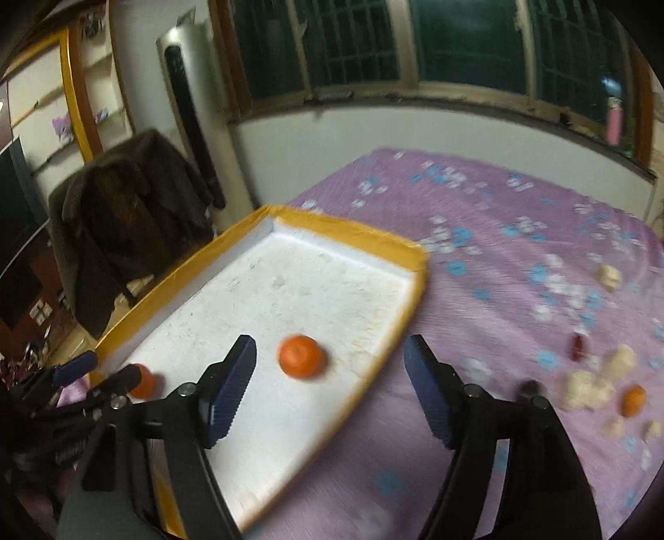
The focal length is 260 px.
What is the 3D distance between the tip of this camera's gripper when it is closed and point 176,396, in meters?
0.081

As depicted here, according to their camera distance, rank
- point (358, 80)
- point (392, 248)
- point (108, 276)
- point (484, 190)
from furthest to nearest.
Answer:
point (358, 80)
point (108, 276)
point (484, 190)
point (392, 248)

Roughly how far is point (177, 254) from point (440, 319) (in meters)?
0.965

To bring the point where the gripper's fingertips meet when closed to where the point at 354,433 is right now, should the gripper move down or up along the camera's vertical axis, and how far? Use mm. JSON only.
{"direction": "down", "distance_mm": 75}

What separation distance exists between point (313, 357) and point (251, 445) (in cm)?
8.4

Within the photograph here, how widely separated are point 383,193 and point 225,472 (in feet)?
1.399

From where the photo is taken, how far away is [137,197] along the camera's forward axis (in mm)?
666

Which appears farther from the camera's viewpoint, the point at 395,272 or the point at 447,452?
the point at 395,272

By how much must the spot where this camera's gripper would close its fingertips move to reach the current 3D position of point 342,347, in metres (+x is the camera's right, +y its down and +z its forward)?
(0.010, 0.025, 0.077)

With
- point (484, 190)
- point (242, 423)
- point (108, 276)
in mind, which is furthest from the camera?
point (108, 276)

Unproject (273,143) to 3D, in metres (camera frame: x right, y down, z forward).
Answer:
(-0.379, -0.883, 1.550)

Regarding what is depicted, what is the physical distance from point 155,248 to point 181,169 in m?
0.305

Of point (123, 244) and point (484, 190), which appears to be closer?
point (484, 190)

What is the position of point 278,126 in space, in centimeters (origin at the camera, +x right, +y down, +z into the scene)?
(-32.7, -94.8, 143.1)

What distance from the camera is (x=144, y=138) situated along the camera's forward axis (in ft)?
2.019

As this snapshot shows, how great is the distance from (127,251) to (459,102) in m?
1.441

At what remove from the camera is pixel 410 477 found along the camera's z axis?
12.1cm

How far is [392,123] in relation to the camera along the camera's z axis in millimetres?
1069

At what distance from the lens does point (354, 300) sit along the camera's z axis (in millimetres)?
241

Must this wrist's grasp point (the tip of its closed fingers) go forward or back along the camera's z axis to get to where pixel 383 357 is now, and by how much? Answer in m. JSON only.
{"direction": "forward", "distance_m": 0.030}

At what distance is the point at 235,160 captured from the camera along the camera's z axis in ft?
5.313

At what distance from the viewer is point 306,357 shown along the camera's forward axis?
0.580ft

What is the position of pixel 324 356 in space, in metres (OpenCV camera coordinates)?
(-0.004, 0.067, 0.202)

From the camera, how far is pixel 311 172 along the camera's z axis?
1554mm

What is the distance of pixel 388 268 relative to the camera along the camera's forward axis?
259mm

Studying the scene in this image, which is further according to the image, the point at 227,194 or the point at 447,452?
the point at 227,194

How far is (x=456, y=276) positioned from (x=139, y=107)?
1.972m
